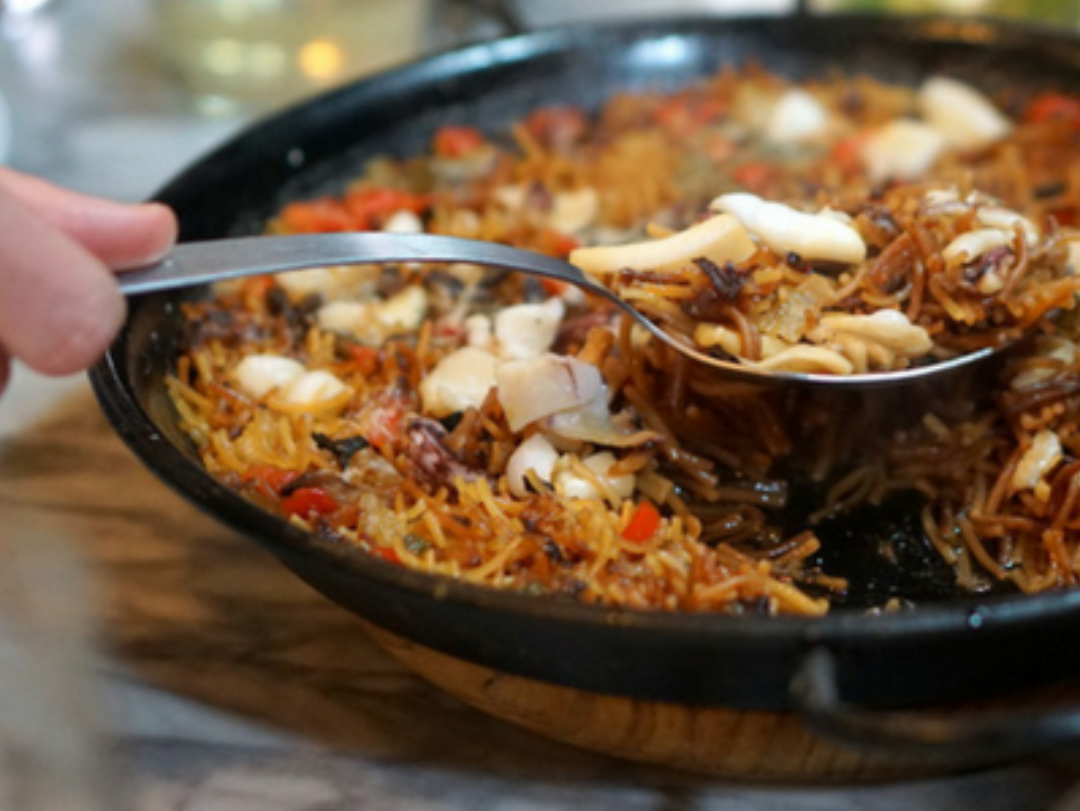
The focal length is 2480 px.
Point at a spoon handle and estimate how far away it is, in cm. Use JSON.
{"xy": [335, 253], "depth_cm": 50.8}
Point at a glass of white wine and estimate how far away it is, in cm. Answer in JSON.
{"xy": [288, 1], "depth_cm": 79.8}
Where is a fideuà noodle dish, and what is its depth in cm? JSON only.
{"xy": [826, 278], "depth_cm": 54.7}
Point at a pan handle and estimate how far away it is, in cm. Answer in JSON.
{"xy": [1032, 720], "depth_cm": 42.8}
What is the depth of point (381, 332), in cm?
59.6
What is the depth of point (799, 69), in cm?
69.8
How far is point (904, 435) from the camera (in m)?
0.554
